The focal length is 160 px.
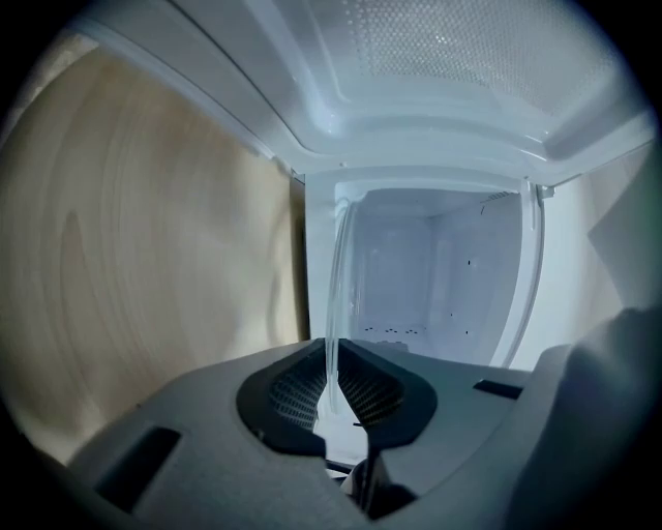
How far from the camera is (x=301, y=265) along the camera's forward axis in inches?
6.81

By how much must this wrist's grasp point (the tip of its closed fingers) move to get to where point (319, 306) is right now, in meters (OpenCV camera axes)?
(-0.020, -0.010, 0.041)

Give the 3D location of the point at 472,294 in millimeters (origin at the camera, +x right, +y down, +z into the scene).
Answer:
(230, 51, 201)

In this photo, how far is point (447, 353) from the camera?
0.761 ft

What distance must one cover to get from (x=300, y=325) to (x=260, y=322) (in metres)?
0.070

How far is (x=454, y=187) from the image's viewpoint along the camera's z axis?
111 mm

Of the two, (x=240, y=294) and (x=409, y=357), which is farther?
(x=240, y=294)

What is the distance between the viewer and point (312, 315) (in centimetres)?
15.4

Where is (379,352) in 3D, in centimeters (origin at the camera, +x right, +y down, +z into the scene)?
(2.7, 5.1, 7.9)

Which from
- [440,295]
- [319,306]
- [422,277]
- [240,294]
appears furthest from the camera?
[422,277]

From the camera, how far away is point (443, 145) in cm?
7.0

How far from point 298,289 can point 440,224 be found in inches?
12.29

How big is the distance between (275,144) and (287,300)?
132 mm

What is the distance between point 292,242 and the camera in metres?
0.155

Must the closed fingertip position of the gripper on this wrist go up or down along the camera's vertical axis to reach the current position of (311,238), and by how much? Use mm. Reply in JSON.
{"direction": "up", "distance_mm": 76}

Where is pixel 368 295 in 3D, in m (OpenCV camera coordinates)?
(0.101, 0.086, 0.406)

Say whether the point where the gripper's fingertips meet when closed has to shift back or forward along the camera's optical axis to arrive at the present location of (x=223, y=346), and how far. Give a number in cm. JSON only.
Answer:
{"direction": "back", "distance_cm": 3.0}

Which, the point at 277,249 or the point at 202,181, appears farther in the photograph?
the point at 277,249

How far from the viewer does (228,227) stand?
82mm

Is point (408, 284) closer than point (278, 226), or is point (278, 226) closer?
point (278, 226)

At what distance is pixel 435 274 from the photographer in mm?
320

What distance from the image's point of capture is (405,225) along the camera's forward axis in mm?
341

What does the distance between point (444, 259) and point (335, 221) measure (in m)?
0.284

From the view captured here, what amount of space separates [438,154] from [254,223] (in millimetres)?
136

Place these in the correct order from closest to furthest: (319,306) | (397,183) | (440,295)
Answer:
(397,183) → (319,306) → (440,295)

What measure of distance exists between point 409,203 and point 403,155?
0.212m

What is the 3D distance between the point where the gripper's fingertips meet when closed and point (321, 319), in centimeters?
4.6
